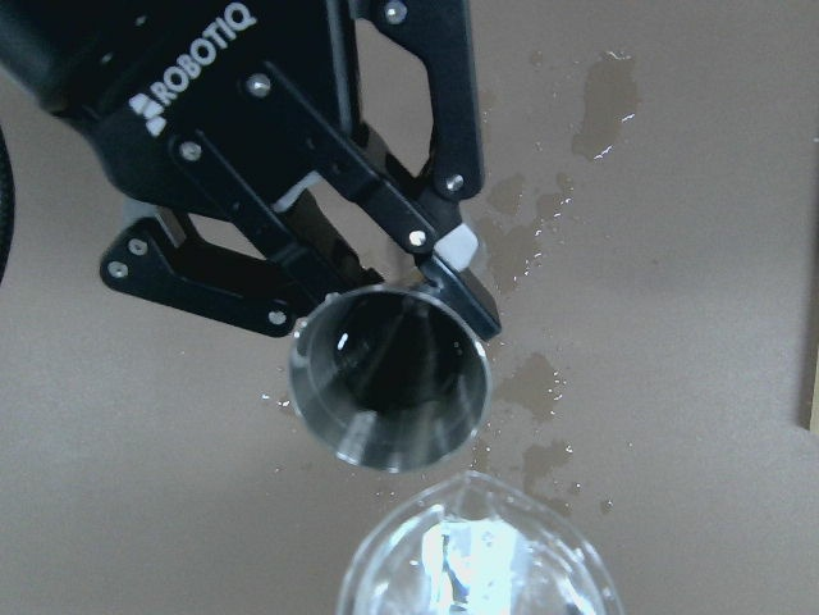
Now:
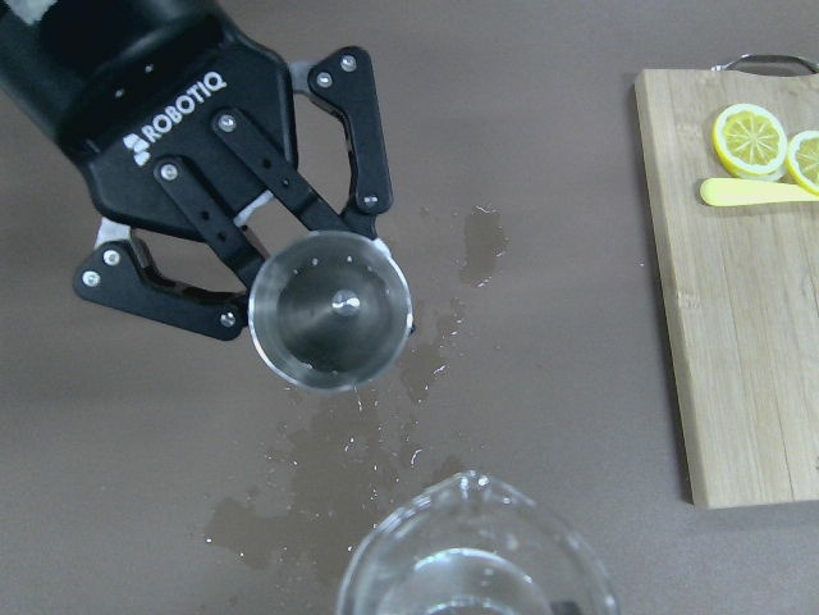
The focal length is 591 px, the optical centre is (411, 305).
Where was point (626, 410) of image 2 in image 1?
[753, 320]
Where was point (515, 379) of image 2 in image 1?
[622, 275]
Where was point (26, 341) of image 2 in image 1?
[96, 202]
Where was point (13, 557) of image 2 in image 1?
[111, 409]
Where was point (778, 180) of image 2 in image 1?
out of view
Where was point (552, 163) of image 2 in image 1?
out of view
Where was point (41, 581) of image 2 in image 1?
[138, 431]
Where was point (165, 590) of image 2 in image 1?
[247, 450]
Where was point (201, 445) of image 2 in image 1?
hidden
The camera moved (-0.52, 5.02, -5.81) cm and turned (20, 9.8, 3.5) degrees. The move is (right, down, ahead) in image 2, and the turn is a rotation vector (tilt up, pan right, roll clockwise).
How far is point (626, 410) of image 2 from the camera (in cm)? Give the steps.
Match in image 1: (753, 320)
Lens distortion: small
Without the rotation = (753, 320) rotated by (-20, -9.8, -3.5) degrees = (652, 509)
Parallax in y = 509 − 410 = 99 px
Pixels from centre = 509 − 305 = 204 px
Depth = (focal length × move down − pixels from centre × move ahead) / parallax = (591 × 5.02 − 204 × (-5.81)) / 99 = (2966.82 − (-1185.24)) / 99 = 4152.06 / 99 = 41.9 cm
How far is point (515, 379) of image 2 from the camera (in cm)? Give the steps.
Match in image 1: (622, 275)
Lens distortion: small
Without the rotation = (622, 275) rotated by (-20, -9.8, -3.5) degrees = (523, 474)
Parallax in y = 474 − 379 = 95 px
Pixels from centre = 474 − 305 = 169 px
Depth = (focal length × move down − pixels from centre × move ahead) / parallax = (591 × 5.02 − 169 × (-5.81)) / 95 = (2966.82 − (-981.89)) / 95 = 3948.71 / 95 = 41.6 cm
